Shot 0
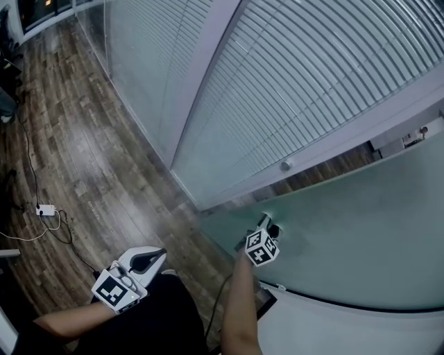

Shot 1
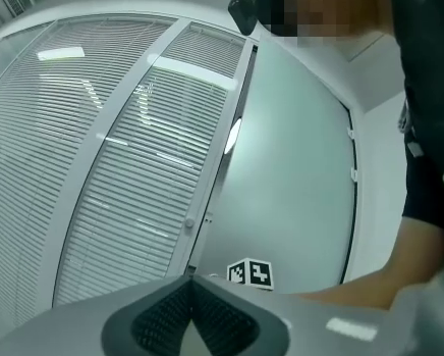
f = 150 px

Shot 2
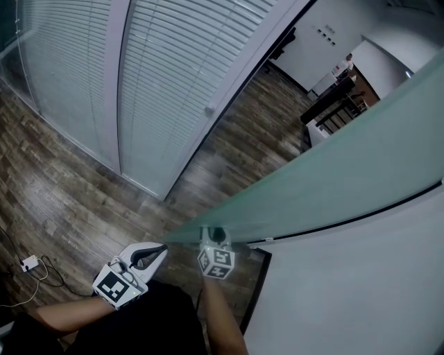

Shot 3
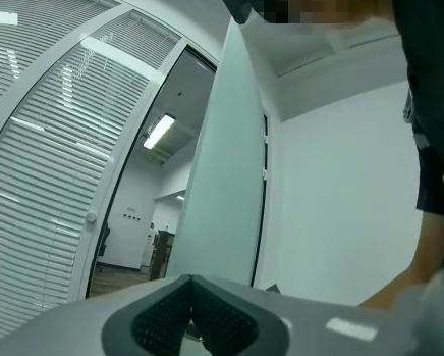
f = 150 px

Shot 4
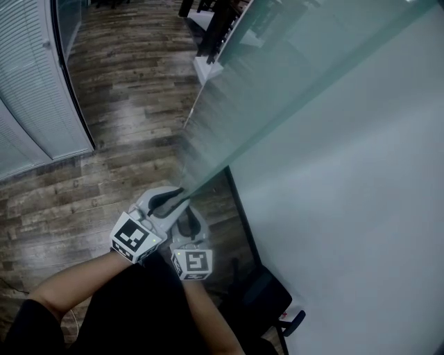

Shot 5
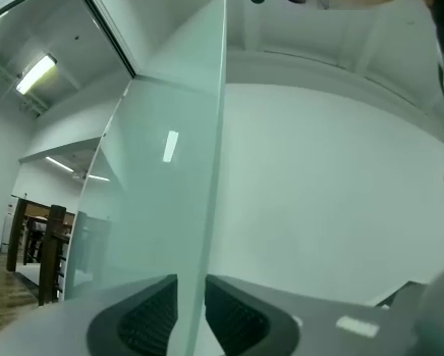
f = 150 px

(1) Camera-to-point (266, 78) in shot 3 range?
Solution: 157.3 centimetres.
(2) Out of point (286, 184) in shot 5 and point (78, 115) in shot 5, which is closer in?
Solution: Point (286, 184) in shot 5.
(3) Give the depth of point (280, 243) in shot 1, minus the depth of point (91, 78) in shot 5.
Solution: -124.9 centimetres.
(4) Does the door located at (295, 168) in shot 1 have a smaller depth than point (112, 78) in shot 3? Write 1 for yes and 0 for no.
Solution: 0
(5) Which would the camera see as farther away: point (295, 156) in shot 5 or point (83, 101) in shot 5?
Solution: Point (83, 101) in shot 5.
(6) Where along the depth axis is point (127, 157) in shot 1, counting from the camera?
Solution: 47.3 centimetres.
